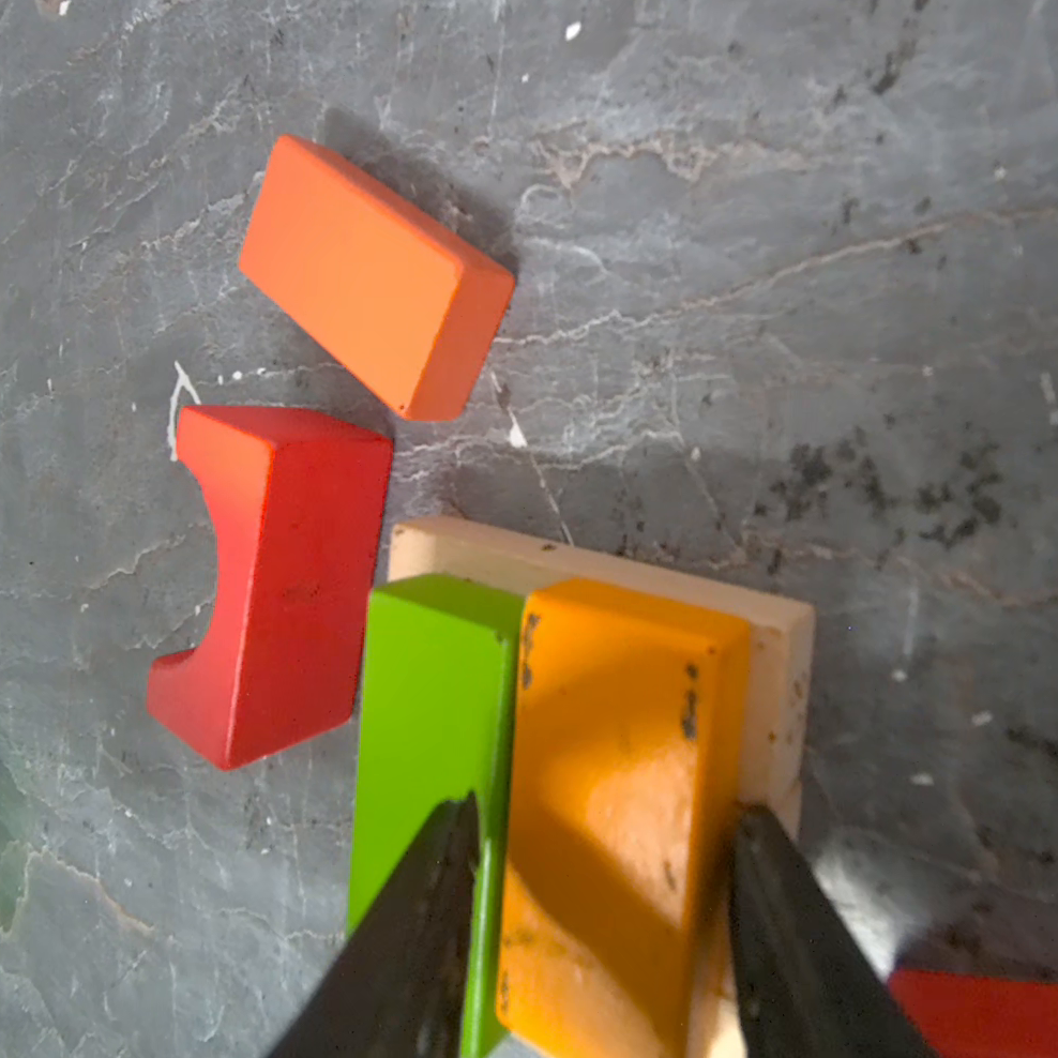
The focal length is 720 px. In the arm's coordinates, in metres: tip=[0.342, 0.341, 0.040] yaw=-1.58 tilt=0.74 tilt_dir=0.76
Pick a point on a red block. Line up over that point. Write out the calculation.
Red block: pixel (1021, 1012)
Going straight down, the gripper lands at: (596, 839)
Offset right in the picture ≈ 0.047 m
Offset up in the picture ≈ -0.016 m
Picture right, in the arm's axes = (cos(yaw), sin(yaw)) = (cos(-1.58), sin(-1.58)) = (-0.009, -1.000)
Picture up, in the arm's axes = (-sin(yaw), cos(yaw)) = (1.000, -0.009)
Move = offset right × picture right + offset up × picture up = 0.047 × (-0.009, -1.000) + (-0.016) × (1.000, -0.009) = (-0.016, -0.047) m
Target = tip + move = (0.342, 0.341) + (-0.016, -0.047) = (0.326, 0.294) m
Distance to move = √((-0.016)² + (-0.047)²) = 0.050 m
Already lined up (within 0.02 m)? 0.050 ≥ 0.02, so no
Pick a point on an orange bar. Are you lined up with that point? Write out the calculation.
Orange bar: pixel (628, 673)
Going straight down, the gripper lands at: (596, 839)
Offset right in the picture ≈ 0.006 m
Offset up in the picture ≈ 0.022 m
Picture right, in the arm's axes = (cos(yaw), sin(yaw)) = (cos(-1.58), sin(-1.58)) = (-0.009, -1.000)
Picture up, in the arm's axes = (-sin(yaw), cos(yaw)) = (1.000, -0.009)
Move = offset right × picture right + offset up × picture up = 0.006 × (-0.009, -1.000) + 0.022 × (1.000, -0.009) = (0.022, -0.006) m
Target = tip + move = (0.342, 0.341) + (0.022, -0.006) = (0.364, 0.335) m
Distance to move = √(0.022² + (-0.006)²) = 0.023 m
Lined up (within 0.02 m)? 0.023 ≥ 0.02, so no
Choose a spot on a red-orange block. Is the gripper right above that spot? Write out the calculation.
Red-orange block: pixel (376, 278)
Going straight down, the gripper lands at: (596, 839)
Offset right in the picture ≈ -0.054 m
Offset up in the picture ≈ 0.078 m
Picture right, in the arm's axes = (cos(yaw), sin(yaw)) = (cos(-1.58), sin(-1.58)) = (-0.009, -1.000)
Picture up, in the arm's axes = (-sin(yaw), cos(yaw)) = (1.000, -0.009)
Move = offset right × picture right + offset up × picture up = -0.054 × (-0.009, -1.000) + 0.078 × (1.000, -0.009) = (0.078, 0.053) m
Target = tip + move = (0.342, 0.341) + (0.078, 0.053) = (0.420, 0.394) m
Distance to move = √(0.078² + 0.053²) = 0.094 m
Lined up (within 0.02 m)? 0.094 ≥ 0.02, so no
